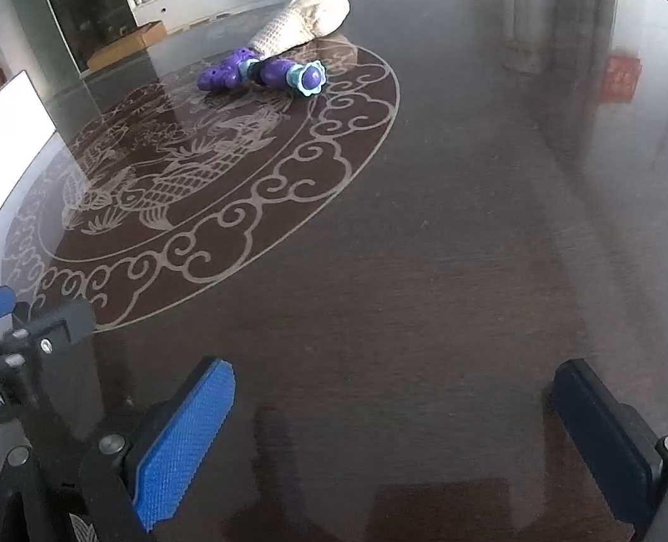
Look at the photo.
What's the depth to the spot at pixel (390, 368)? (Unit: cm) Roughly 12.6 cm.
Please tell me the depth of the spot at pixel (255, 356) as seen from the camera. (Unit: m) Roughly 0.141 m.
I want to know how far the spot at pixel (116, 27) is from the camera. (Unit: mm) Roughly 2445 mm.
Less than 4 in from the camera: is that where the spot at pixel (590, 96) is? No.
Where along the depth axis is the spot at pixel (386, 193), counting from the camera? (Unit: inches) Roughly 6.9 in.
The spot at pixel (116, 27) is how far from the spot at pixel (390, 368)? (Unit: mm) Roughly 3670 mm.
